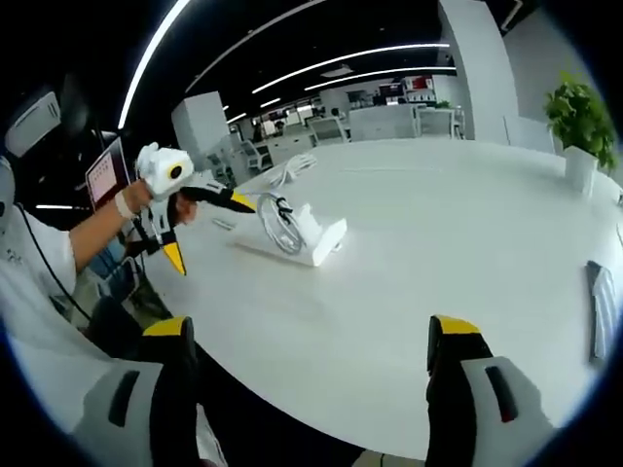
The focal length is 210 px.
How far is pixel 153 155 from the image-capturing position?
0.22m

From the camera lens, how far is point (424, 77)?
3633 millimetres

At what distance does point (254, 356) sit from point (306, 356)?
0.05m

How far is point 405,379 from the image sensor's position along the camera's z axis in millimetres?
117

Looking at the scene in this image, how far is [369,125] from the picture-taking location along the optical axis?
122.2cm

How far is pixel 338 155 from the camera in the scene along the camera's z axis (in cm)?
85.3

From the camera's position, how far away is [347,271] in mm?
244

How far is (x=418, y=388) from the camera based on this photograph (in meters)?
0.11

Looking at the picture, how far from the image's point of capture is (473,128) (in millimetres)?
1698

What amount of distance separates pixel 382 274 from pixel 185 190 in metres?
0.31

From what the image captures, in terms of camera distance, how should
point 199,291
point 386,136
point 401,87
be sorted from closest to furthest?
point 199,291
point 386,136
point 401,87

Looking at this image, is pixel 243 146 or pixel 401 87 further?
pixel 401 87

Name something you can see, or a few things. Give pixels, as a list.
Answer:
- power strip (297, 249)

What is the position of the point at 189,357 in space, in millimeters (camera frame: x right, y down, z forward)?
(-55, 56, 68)

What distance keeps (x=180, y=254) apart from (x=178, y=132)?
221.55 inches

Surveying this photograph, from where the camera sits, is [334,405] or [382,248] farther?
[382,248]

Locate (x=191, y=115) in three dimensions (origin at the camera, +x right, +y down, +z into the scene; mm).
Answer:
(-2843, -2781, 3675)

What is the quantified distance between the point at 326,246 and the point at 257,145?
11.884 ft
